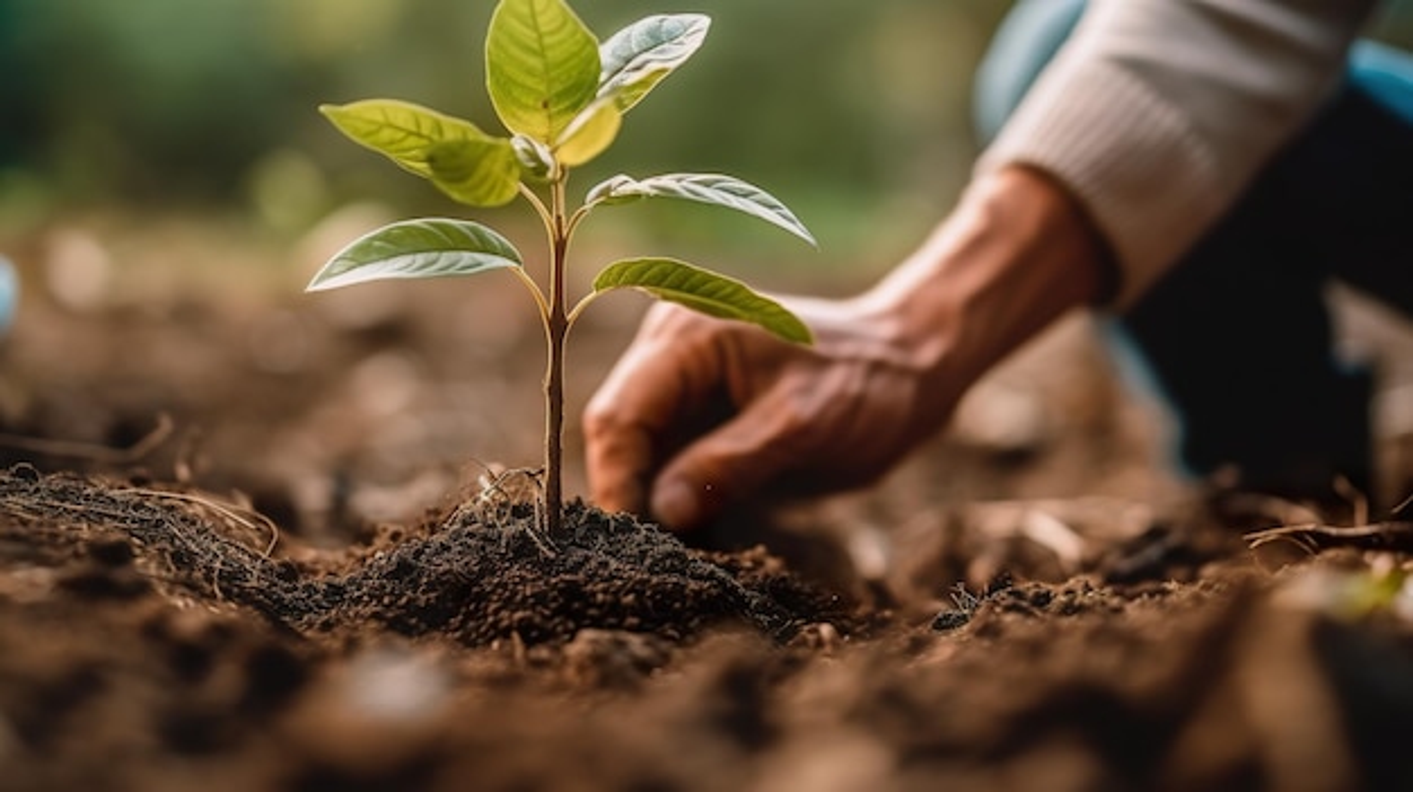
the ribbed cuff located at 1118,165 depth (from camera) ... 76 centimetres
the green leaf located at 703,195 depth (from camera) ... 57 centimetres
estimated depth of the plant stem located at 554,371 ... 59 centimetres
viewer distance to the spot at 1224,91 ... 76 centimetres
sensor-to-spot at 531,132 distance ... 58 centimetres
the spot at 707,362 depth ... 72 centimetres
